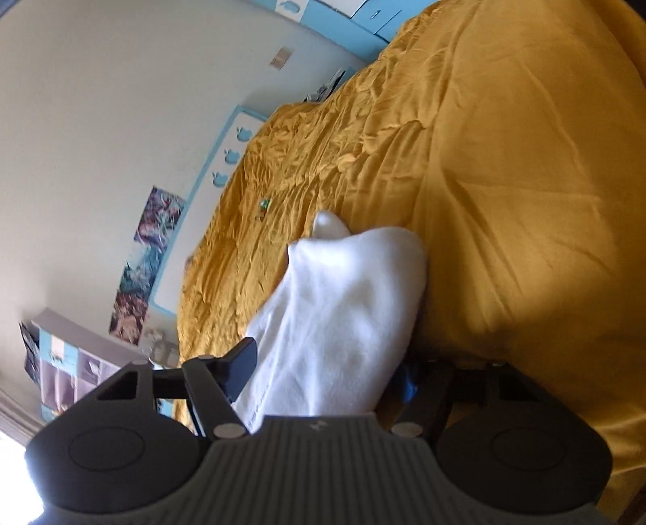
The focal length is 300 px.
nearer the camera? the spot at pixel (363, 181) or the spot at pixel (373, 36)
=> The spot at pixel (363, 181)
How far does the camera sit from the spot at pixel (215, 262)? Round it.
=> About 160 centimetres
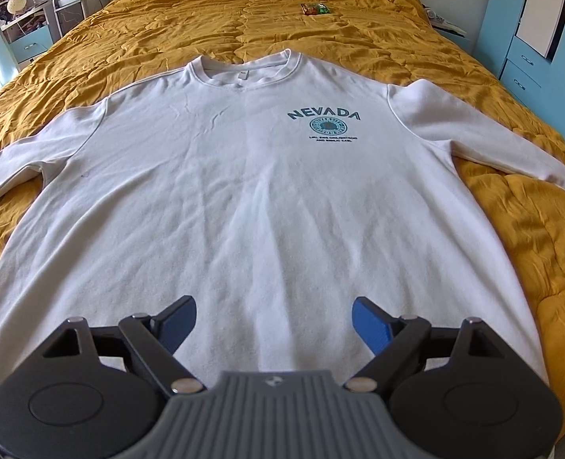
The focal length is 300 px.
nearer the camera? the spot at pixel (395, 60) or the spot at pixel (352, 89)
=> The spot at pixel (352, 89)
How far does the camera sit from the spot at pixel (255, 77)? Round it.
=> About 45 centimetres
